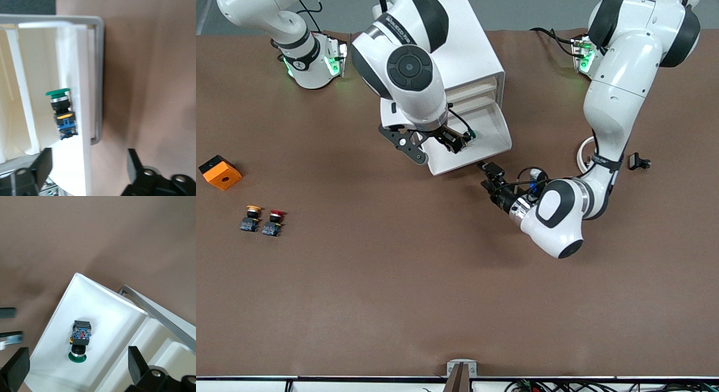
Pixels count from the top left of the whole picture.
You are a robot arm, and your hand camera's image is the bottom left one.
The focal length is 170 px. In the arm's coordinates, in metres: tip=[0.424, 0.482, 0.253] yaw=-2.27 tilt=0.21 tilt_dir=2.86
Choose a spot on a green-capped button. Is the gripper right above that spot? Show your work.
Green-capped button: pixel (79, 342)
Spot straight below the gripper: (75, 292)
Error right in the image ≈ 0.003 m
Error up in the image ≈ -0.094 m
Image right, in the arm's axes = (cos(yaw), sin(yaw)) = (cos(-2.27), sin(-2.27)) = (-0.644, -0.765)
Image up, in the arm's axes = (-sin(yaw), cos(yaw)) = (0.765, -0.644)
Move = error right · image right + error up · image up = 0.003 · (-0.644, -0.765) + (-0.094) · (0.765, -0.644) = (-0.074, 0.058) m
Target = tip + move = (0.424, 0.482) + (-0.074, 0.058) = (0.350, 0.540) m
Length of the move = √((-0.074)² + 0.058²) = 0.094 m
Lined up (within 0.02 m)? 0.094 ≥ 0.02, so no
